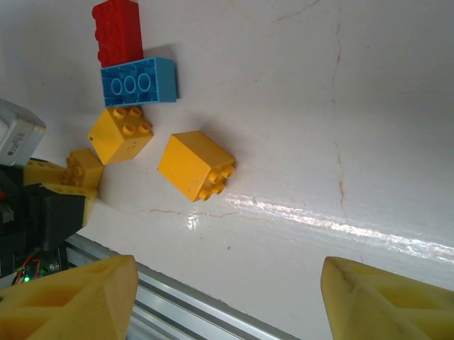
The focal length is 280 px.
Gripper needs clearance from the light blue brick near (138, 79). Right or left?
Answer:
right
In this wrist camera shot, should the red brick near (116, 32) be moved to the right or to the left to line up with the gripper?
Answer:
right
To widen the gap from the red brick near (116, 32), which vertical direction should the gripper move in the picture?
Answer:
down
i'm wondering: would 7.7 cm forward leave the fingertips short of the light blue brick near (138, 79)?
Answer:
yep
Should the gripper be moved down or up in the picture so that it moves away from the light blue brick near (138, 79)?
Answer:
down
